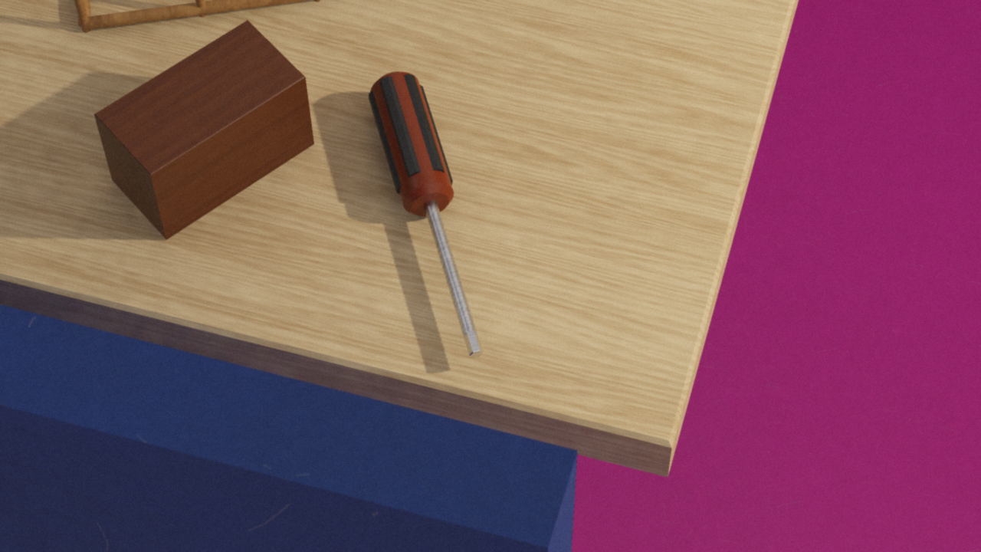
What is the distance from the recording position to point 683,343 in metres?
0.87

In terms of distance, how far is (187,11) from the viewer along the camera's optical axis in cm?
96.4

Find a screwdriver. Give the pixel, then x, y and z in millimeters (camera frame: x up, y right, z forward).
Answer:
(421, 174), at (44, -30, 888)

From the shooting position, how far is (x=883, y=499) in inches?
66.29

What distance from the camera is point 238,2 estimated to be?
96.5 cm

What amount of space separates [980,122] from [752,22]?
3.255 ft

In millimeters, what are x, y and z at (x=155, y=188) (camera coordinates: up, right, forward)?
(37, -143, 867)

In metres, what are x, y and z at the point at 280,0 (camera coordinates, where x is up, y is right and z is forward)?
(0.131, -0.100, 0.968)

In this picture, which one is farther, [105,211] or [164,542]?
[105,211]

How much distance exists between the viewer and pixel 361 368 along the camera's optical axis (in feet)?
2.83

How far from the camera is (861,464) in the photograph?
1.70 m

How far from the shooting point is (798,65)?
1938 mm

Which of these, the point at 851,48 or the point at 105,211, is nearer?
the point at 105,211

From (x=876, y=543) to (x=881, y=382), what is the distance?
154 mm

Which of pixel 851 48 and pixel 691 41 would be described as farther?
pixel 851 48

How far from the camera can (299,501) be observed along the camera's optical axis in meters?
0.37

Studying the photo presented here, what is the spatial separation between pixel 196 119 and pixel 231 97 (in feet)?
0.06

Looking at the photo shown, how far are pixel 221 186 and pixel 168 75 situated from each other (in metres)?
0.05
